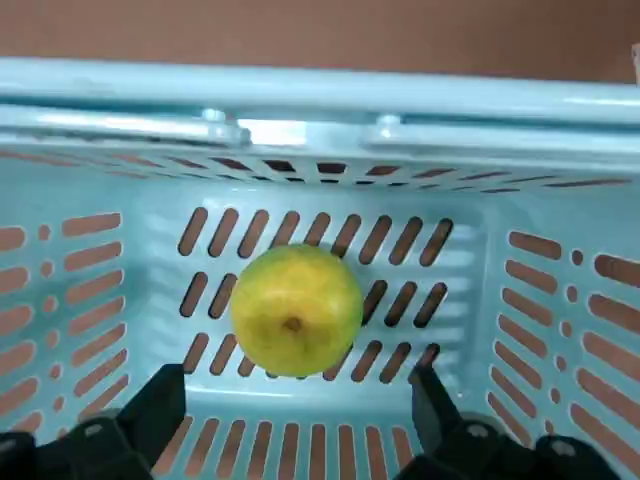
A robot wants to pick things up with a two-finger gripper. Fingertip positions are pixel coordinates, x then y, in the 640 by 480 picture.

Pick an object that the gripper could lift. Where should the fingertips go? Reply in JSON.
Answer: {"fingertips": [[228, 290], [367, 318]]}

